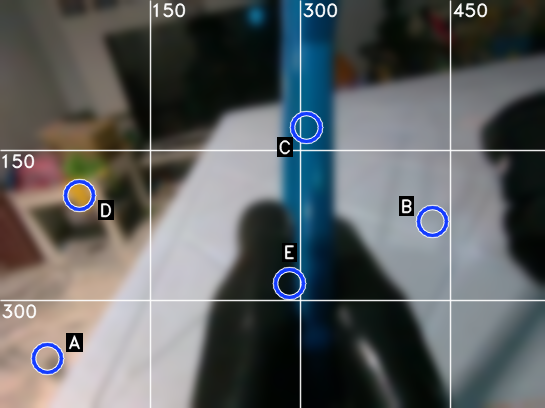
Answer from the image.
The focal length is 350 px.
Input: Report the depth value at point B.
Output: about 10.4 inches
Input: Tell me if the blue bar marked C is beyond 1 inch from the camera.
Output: yes
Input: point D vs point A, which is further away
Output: point D
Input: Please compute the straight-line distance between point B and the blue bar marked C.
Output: about 9.2 inches
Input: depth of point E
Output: about 2.5 inches
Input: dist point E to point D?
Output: about 69.8 inches
